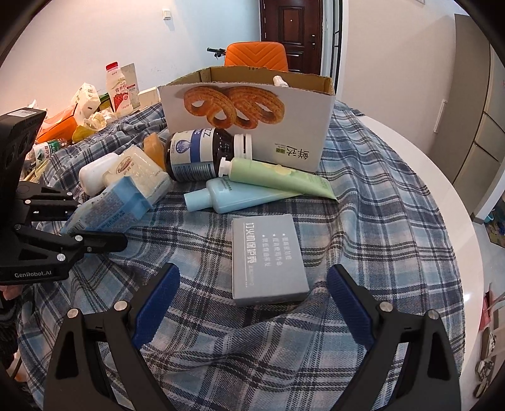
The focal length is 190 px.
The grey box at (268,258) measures 5cm across.
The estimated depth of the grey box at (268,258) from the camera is 12cm.
